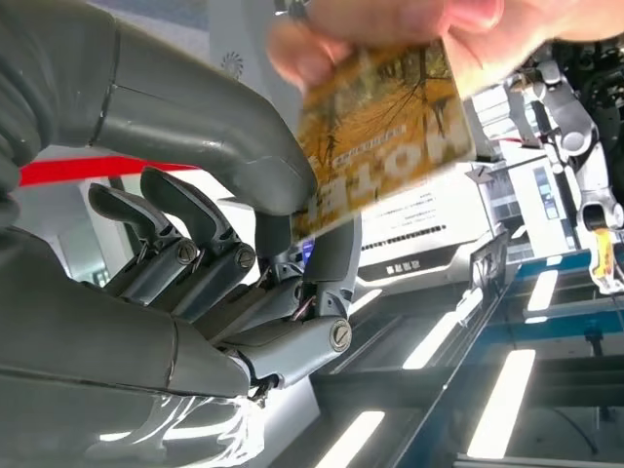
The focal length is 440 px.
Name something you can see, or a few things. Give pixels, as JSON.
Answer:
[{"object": "room key", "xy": [380, 128]}]

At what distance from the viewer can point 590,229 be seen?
1.587 m

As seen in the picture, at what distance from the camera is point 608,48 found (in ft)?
5.303

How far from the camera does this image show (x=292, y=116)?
1.348 meters

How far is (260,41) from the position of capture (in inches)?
52.21
